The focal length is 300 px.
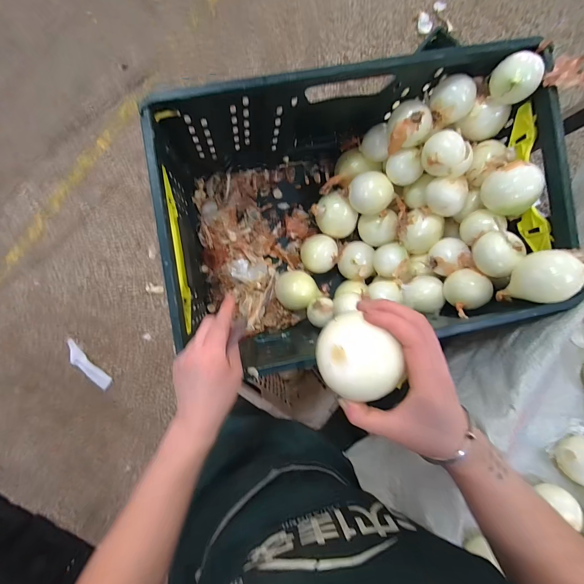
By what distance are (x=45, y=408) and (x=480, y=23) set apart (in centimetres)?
243.5

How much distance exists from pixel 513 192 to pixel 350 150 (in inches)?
11.85

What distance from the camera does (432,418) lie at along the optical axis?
25.0 centimetres

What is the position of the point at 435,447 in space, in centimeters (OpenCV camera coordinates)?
(12.1, 13.1, 25.6)

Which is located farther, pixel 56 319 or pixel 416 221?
pixel 56 319

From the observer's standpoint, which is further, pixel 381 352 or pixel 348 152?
pixel 348 152

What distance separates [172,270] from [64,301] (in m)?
1.10

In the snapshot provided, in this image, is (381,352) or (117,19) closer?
(381,352)

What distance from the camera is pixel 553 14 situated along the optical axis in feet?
4.39

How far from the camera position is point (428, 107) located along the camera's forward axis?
503 millimetres

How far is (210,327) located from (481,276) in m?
0.45

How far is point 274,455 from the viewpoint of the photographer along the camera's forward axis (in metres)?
0.57

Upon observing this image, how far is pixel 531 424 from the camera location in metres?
0.45

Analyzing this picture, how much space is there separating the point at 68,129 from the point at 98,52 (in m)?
0.34

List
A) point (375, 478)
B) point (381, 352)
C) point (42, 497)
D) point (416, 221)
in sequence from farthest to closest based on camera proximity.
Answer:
point (42, 497) > point (416, 221) > point (375, 478) > point (381, 352)

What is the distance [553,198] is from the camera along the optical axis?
46.6 centimetres

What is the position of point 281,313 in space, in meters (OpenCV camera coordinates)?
(-0.025, 0.049, 0.674)

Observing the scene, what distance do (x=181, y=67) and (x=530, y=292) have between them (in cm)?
147.8

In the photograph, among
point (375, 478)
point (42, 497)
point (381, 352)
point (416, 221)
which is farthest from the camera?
point (42, 497)

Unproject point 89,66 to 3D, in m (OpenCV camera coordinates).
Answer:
(-0.842, -0.936, 1.211)

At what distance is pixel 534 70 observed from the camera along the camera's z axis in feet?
1.46

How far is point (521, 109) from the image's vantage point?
49.6 cm

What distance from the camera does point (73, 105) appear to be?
120.3 centimetres
